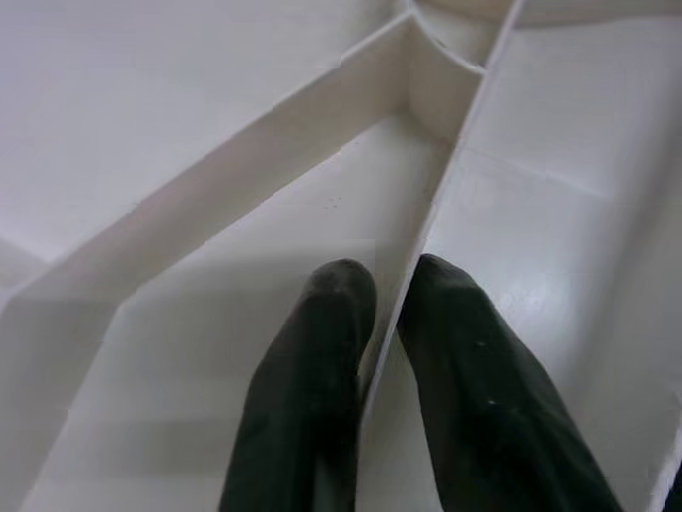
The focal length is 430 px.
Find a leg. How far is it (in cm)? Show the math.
Location: (315, 360)
Edges: (252, 382), (357, 393)
Apparent size = sqrt((357 - 252)^2 + (393 - 382)^2) = 106 px
Actual size ≈ 1.6 cm
Depth = focal length * actual size / apparent size = 430 * 1.6 / 106 = 6.5 cm
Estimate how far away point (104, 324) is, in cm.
12.3
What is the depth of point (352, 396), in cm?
6.2
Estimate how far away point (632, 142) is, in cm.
11.6
